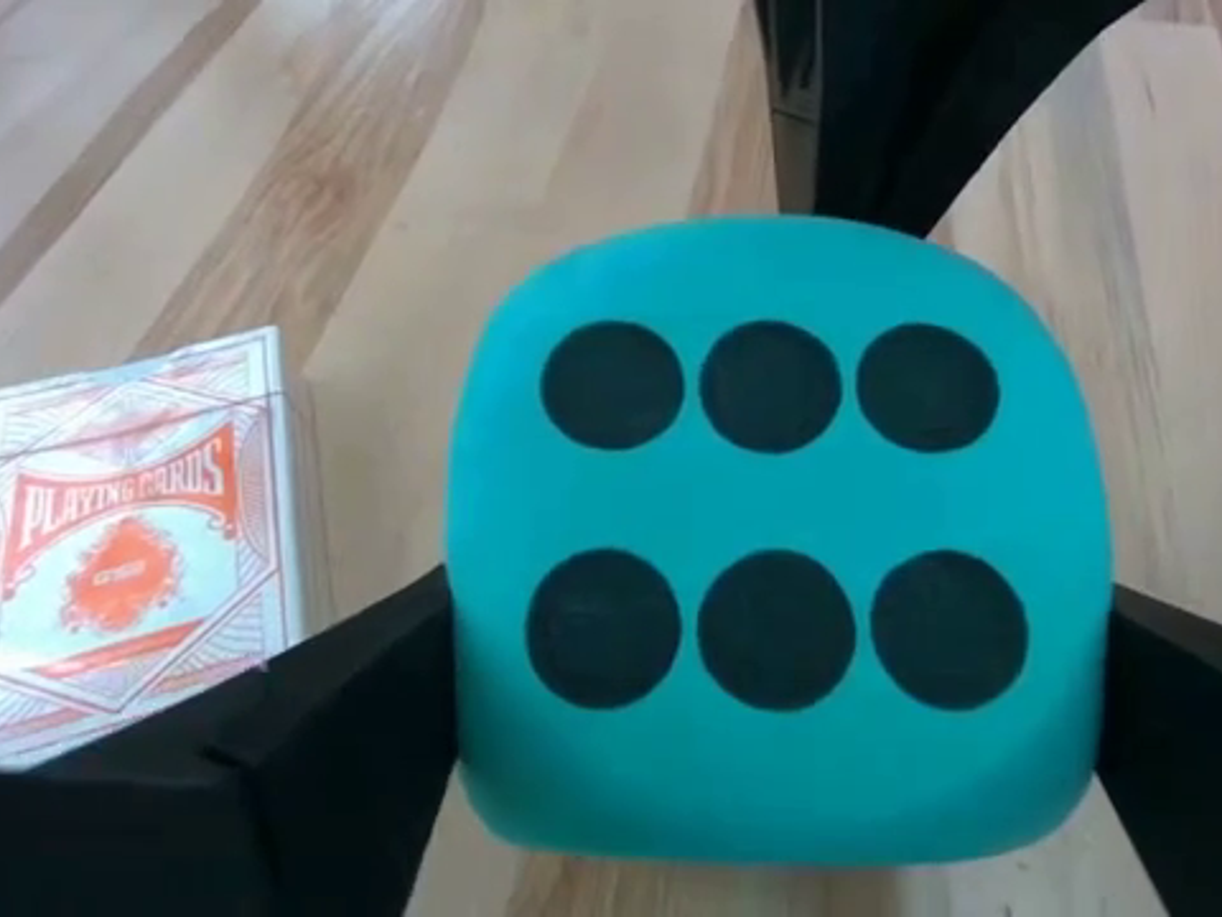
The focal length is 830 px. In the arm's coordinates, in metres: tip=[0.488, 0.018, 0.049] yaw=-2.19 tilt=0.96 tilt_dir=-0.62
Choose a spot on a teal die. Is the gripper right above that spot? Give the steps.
Teal die: at (780, 546)
Going straight down, the gripper lands at: (774, 602)
Offset right in the image ~ -0.001 m
Offset up in the image ~ -0.002 m
Image right, in the arm's axes = (cos(yaw), sin(yaw)) = (cos(-2.19), sin(-2.19)) = (-0.580, -0.814)
Image up, in the arm's axes = (-sin(yaw), cos(yaw)) = (0.814, -0.580)
Move = offset right * image right + offset up * image up = -0.001 * (-0.580, -0.814) + (-0.002) * (0.814, -0.580) = (-0.001, 0.002) m
Goal = tip + move = (0.488, 0.018) + (-0.001, 0.002) = (0.487, 0.020) m
Length of the move = sqrt((-0.001)**2 + 0.002**2) = 0.002 m
Lined up (within 0.02 m)? 0.002 < 0.02, so yes
